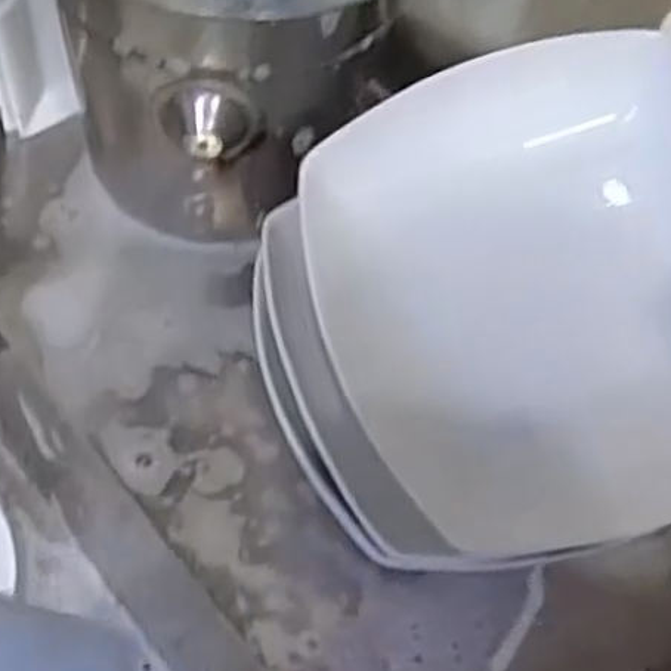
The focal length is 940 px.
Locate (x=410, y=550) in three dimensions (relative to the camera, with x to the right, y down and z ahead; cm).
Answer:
(3.1, 9.3, 41.8)

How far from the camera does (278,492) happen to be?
19.80 inches

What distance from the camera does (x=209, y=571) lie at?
0.47 metres

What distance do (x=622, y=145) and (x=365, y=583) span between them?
0.816 ft

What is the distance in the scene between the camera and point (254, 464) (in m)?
0.51

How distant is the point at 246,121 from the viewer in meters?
0.48

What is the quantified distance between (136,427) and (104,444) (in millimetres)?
20

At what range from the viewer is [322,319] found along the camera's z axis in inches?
16.57

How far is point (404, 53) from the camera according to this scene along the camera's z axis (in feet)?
2.14

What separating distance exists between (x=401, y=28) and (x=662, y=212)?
0.26 m

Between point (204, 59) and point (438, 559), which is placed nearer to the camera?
point (438, 559)

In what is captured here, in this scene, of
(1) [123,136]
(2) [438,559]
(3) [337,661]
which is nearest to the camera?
(2) [438,559]

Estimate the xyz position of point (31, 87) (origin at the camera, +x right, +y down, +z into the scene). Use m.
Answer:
(-0.200, -0.163, 0.595)

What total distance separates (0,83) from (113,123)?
9.5 centimetres

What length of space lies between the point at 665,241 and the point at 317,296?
17.0 centimetres

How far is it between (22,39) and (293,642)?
1.287 feet

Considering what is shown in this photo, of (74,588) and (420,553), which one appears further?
(74,588)

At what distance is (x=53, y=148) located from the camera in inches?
26.24

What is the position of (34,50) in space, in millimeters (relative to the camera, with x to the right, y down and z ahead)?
(-194, -183, 580)

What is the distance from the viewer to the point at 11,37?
556mm

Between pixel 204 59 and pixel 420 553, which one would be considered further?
pixel 204 59

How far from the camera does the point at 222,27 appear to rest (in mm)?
477

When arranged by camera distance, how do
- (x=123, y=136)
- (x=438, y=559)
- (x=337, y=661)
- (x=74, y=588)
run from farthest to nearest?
(x=74, y=588) → (x=123, y=136) → (x=337, y=661) → (x=438, y=559)
